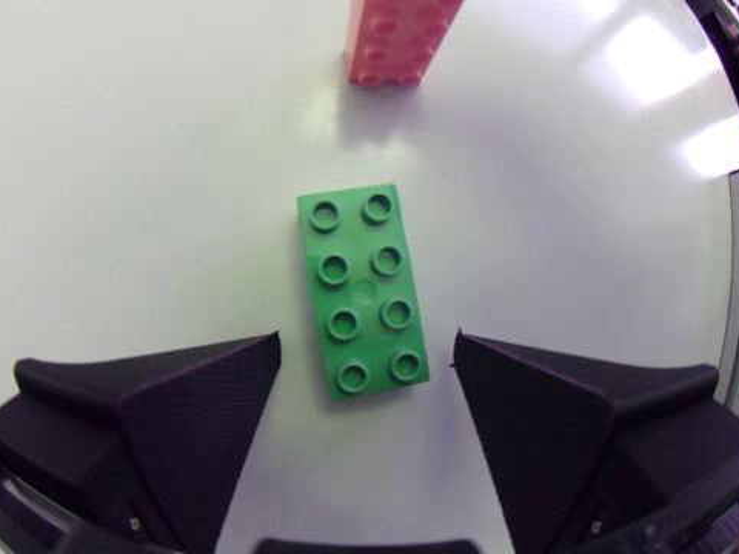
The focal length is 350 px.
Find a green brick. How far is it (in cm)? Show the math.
Position in the image: (357, 259)
Opposite edges: (344, 191), (380, 390)
Apparent size = √((380 - 344)² + (390 - 191)²) = 202 px
Real size ≈ 6.1 cm
Distance from the camera = focal length · real size / apparent size = 350 · 6.1 / 202 = 10.6 cm
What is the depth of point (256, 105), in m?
0.125
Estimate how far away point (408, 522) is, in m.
0.113
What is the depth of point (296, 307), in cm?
11.8
